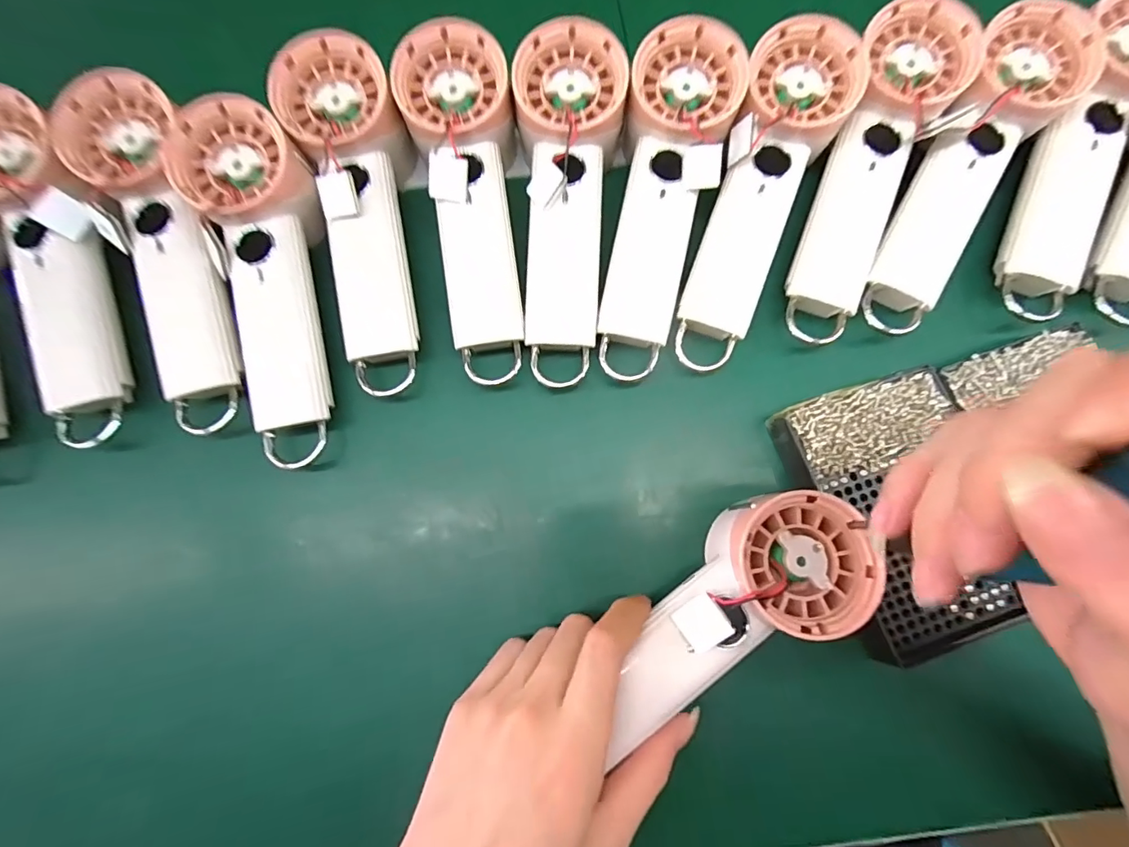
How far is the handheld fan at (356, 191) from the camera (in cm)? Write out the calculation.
Edges: (306, 32), (414, 382)
Actual size ≈ 21.1 cm
Size in pixels = √((414 - 306)² + (382 - 32)²) = 366 px
Focal length ≈ 500 px
Depth = focal length × actual size / size in pixels = 500 × 21.1 / 366 = 28.8 cm
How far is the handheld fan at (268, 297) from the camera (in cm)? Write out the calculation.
Edges: (200, 97), (322, 453)
Actual size ≈ 21.0 cm
Size in pixels = √((322 - 200)² + (453 - 97)²) = 376 px
Depth = focal length × actual size / size in pixels = 500 × 21.0 / 376 = 27.9 cm
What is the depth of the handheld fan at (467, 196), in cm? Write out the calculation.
Edges: (429, 20), (514, 376)
Actual size ≈ 21.0 cm
Size in pixels = √((514 - 429)² + (376 - 20)²) = 366 px
Depth = focal length × actual size / size in pixels = 500 × 21.0 / 366 = 28.7 cm
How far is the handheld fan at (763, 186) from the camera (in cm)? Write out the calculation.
Edges: (837, 20), (676, 357)
Actual size ≈ 20.9 cm
Size in pixels = √((837 - 676)² + (357 - 20)²) = 373 px
Depth = focal length × actual size / size in pixels = 500 × 20.9 / 373 = 28.0 cm
